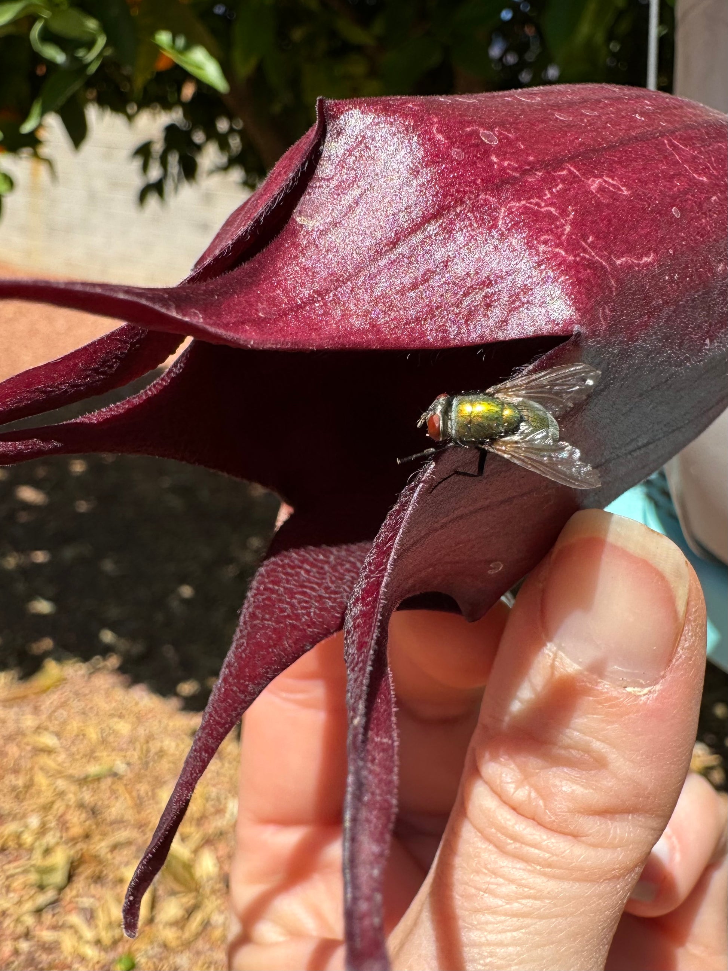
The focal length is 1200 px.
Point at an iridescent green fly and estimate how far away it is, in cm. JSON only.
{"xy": [517, 423], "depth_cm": 8.2}
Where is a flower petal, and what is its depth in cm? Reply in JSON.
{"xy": [251, 664], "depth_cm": 8.3}
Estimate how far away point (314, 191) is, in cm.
7.8
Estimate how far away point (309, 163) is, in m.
0.078
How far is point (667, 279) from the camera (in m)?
0.081
